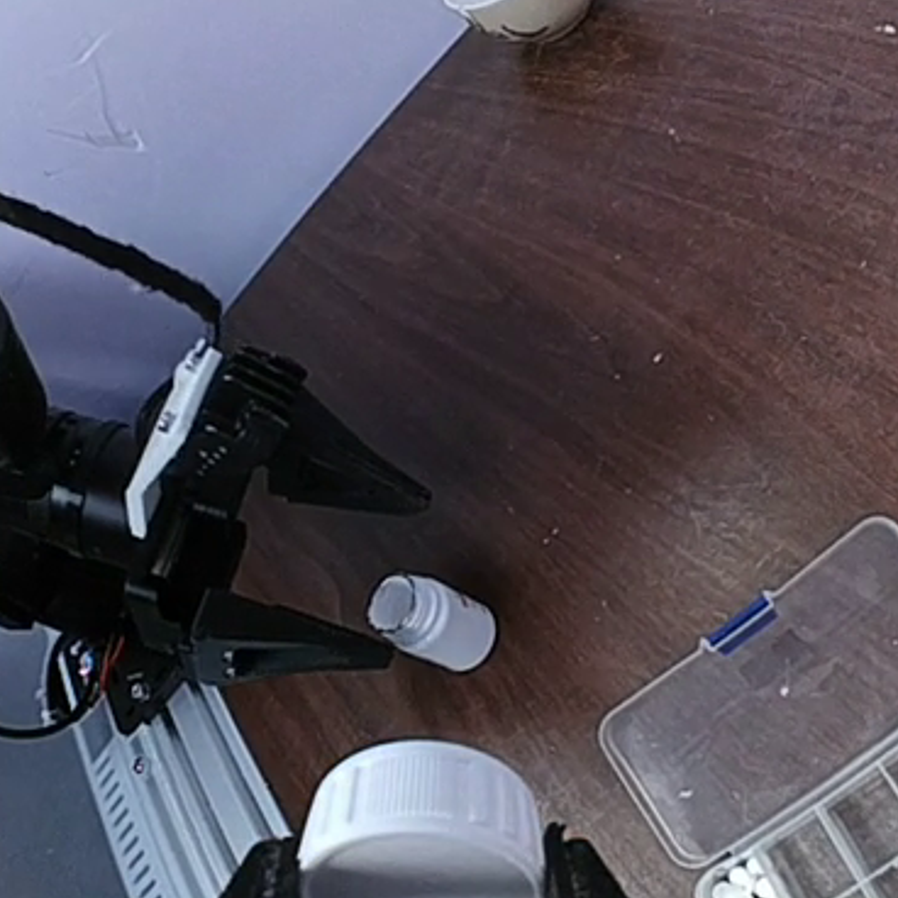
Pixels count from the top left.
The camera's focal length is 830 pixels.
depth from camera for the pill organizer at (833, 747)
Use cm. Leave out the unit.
24.8
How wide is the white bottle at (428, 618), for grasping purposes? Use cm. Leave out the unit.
3.1
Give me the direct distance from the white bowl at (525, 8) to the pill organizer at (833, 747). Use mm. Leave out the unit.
474
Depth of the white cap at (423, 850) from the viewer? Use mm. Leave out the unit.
79
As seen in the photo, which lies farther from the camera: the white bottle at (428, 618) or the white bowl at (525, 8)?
white bowl
